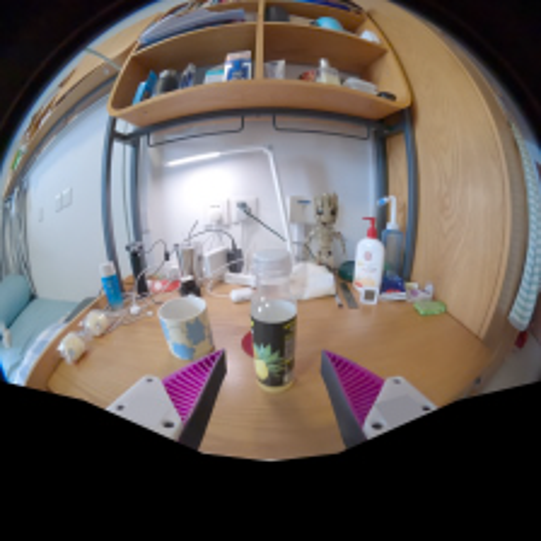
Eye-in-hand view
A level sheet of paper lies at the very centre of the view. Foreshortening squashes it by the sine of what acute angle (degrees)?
20°.
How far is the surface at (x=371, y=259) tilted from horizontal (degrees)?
89°.
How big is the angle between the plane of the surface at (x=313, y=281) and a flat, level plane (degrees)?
68°.
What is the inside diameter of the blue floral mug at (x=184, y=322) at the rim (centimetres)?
7.7 centimetres.
